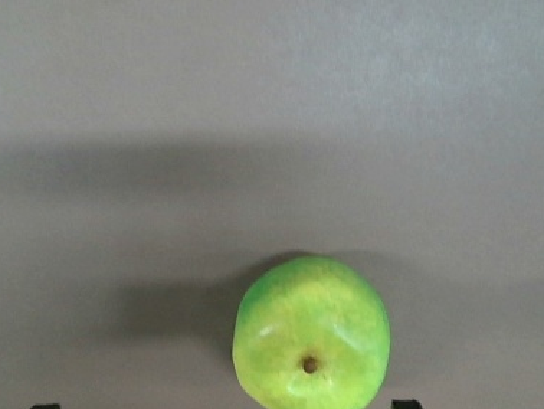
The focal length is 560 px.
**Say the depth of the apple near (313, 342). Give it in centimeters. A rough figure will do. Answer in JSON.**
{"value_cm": 25}

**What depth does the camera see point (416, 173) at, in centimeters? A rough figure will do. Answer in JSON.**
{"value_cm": 30}

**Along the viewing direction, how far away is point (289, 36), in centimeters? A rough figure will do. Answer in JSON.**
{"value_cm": 29}

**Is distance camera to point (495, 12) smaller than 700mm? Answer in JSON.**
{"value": true}

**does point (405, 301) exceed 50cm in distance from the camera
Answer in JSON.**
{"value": false}

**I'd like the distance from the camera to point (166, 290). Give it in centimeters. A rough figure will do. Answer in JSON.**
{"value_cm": 32}

